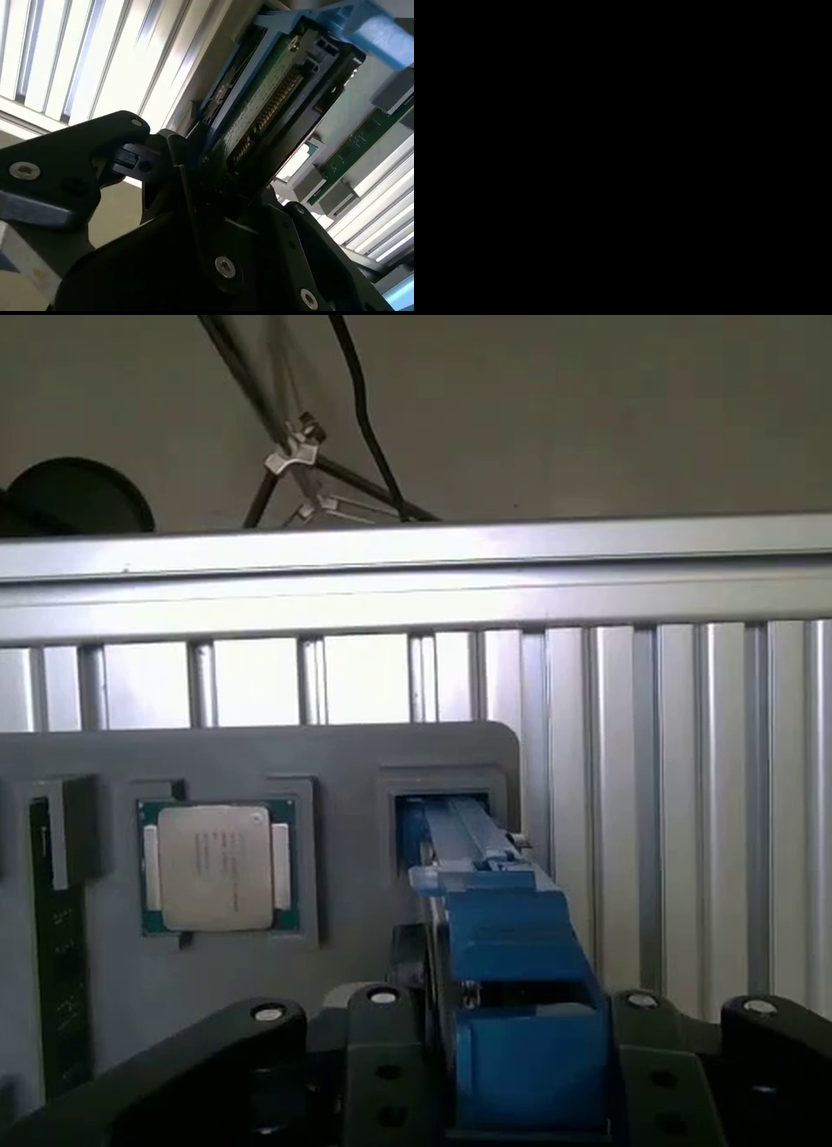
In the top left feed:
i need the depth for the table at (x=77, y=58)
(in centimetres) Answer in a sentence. The estimated depth of the table at (x=77, y=58) from the camera is 21.4 cm.
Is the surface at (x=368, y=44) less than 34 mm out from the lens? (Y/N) N
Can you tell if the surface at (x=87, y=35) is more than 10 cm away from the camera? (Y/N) Y
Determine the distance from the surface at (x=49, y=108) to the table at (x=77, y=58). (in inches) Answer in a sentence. The straight-line distance between the surface at (x=49, y=108) and the table at (x=77, y=58) is 2.4 in.
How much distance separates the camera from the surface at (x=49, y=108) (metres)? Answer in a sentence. Along the camera's viewing axis, the surface at (x=49, y=108) is 0.239 m out.
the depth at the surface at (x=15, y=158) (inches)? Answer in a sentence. The z-distance from the camera to the surface at (x=15, y=158) is 2.7 in.
